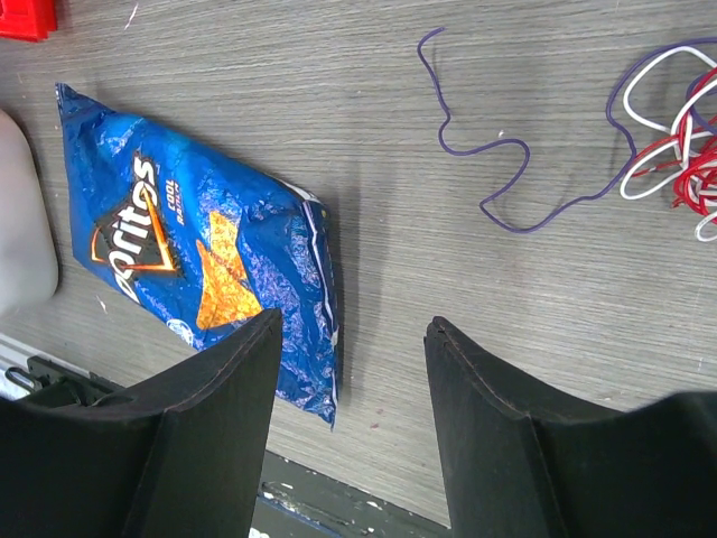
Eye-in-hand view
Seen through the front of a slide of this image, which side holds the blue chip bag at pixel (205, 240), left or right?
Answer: Left
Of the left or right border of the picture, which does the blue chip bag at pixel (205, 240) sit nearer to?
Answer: Left
